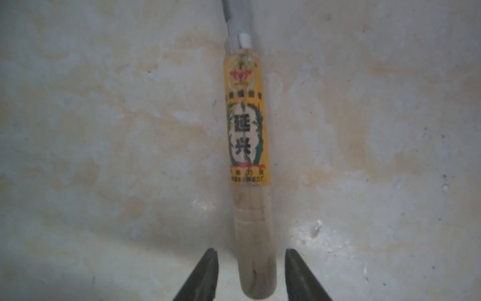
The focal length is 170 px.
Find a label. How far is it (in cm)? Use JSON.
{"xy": [243, 77], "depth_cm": 8.2}
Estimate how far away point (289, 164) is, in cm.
10.1
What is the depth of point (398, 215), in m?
0.104
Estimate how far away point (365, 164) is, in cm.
10.1
